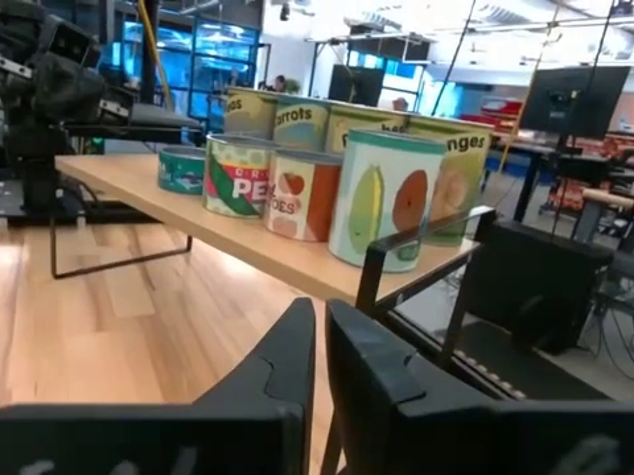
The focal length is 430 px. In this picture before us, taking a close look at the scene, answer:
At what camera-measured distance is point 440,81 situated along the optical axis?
414.6 centimetres

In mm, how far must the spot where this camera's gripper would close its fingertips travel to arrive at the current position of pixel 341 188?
187

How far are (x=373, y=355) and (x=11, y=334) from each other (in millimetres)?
431

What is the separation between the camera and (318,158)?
0.320 metres

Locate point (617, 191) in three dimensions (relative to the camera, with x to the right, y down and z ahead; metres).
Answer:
(1.687, -0.257, 2.531)

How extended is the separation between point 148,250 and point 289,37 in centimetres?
389.7

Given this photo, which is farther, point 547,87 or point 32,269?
point 547,87

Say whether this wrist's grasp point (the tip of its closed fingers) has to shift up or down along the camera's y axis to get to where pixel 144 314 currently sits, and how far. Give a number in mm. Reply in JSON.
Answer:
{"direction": "down", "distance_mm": 66}

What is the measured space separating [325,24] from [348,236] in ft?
13.779

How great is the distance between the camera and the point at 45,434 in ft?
0.109

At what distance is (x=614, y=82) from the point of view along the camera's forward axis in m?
2.624

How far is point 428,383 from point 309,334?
0.025 meters

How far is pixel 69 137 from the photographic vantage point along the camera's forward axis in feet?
1.977

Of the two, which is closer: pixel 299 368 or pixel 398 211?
pixel 299 368

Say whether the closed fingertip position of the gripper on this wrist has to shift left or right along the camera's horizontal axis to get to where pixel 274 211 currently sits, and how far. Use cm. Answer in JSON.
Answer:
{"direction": "left", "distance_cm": 3.4}

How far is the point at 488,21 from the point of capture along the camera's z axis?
13.252ft

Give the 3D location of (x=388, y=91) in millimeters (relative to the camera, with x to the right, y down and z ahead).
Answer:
(677, -1391, 4143)

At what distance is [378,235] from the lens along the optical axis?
0.276 meters

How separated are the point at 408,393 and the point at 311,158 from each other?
26.6cm

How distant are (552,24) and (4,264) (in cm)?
469.8

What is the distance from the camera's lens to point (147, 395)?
0.342 metres

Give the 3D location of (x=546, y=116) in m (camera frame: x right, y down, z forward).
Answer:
(1.486, -0.787, 2.896)

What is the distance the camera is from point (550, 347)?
2.296 m

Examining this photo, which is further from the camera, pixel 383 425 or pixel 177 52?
pixel 177 52

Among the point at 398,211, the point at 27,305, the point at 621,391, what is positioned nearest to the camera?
the point at 398,211

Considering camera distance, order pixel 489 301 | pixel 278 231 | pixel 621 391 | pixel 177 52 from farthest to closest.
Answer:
pixel 177 52 → pixel 489 301 → pixel 621 391 → pixel 278 231

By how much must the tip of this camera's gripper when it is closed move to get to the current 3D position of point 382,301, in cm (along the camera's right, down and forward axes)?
(3.5, 1.7, 13.7)
